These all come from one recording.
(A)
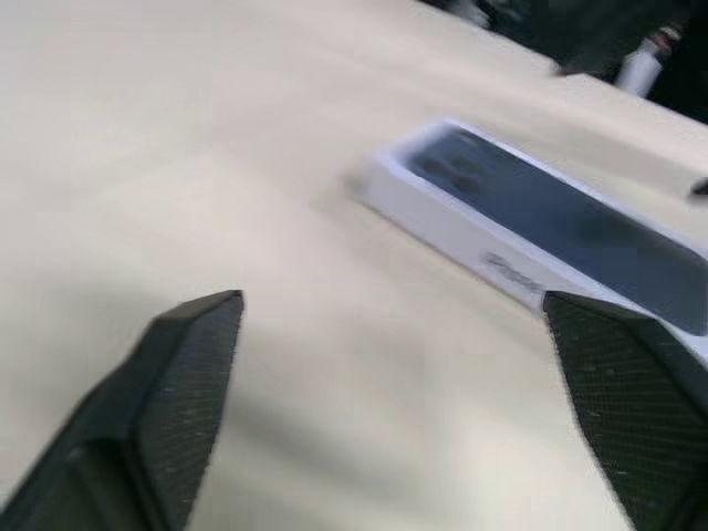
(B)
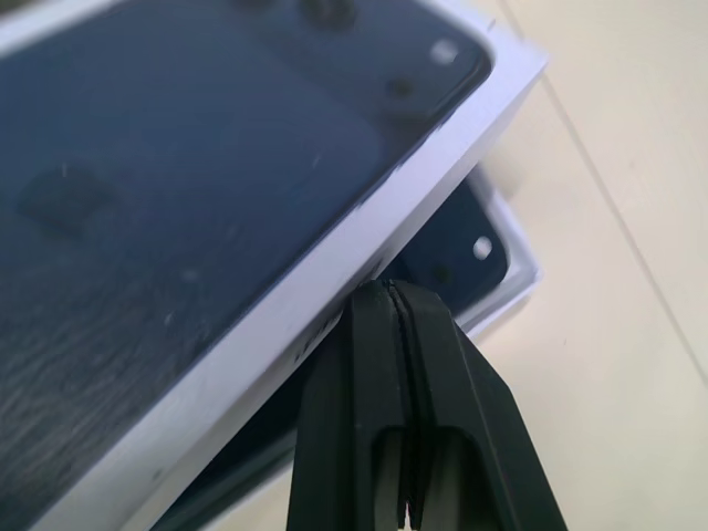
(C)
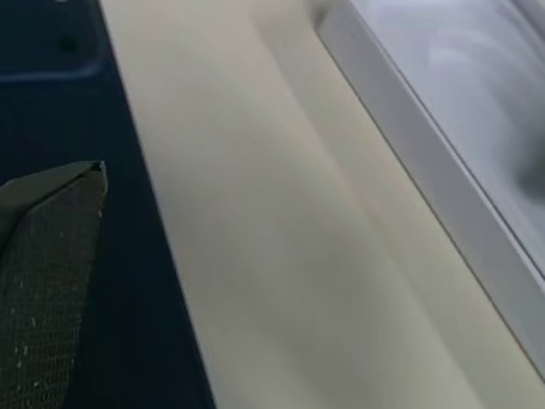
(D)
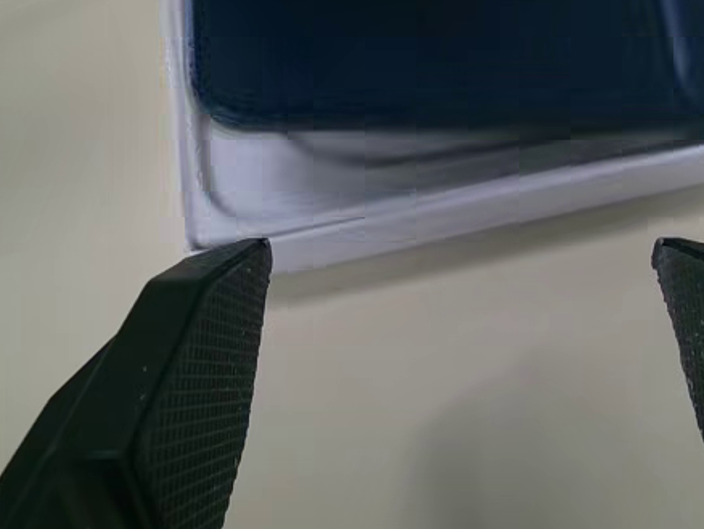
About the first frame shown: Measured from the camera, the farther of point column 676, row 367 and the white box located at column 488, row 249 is the white box located at column 488, row 249.
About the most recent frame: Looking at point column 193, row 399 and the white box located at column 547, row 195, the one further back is the white box located at column 547, row 195.
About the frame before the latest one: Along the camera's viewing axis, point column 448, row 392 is 18.2 centimeters out.
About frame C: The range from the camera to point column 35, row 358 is 7.7 centimeters.
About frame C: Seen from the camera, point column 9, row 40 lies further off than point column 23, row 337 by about 10.4 centimeters.
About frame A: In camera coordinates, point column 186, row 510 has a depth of 6.8 centimeters.
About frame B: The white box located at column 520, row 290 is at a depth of 16.1 centimeters.
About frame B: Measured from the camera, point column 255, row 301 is 7.8 centimeters away.
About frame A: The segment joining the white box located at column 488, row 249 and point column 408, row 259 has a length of 3.8 centimeters.
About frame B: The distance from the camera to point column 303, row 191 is 8.9 centimeters.
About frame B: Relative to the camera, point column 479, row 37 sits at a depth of 11.6 centimeters.
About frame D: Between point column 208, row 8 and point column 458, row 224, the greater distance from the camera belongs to point column 458, row 224.
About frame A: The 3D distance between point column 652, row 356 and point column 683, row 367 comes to 0.4 centimeters.
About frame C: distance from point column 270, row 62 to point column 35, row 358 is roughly 16.0 centimeters
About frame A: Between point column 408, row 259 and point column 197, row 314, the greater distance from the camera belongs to point column 408, row 259.
